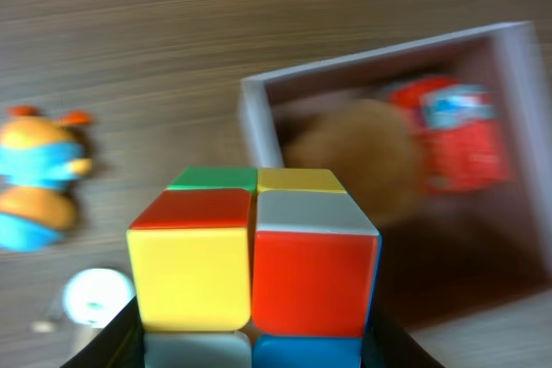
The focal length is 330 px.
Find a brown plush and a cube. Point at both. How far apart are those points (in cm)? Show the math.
Brown plush: at (356, 142), depth ≈ 23.0 cm
Cube: at (186, 235), depth ≈ 6.4 cm
Difference across the image ≈ 9.1 cm
Depth difference = 23.0 - 6.4 = 16.6 cm
Distance = sqrt(difference across the image^2 + depth difference^2) = sqrt(9.1^2 + 16.6^2) = 18.9 cm
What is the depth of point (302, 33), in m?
0.302
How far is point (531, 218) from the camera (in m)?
0.239
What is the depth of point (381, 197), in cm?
22.7
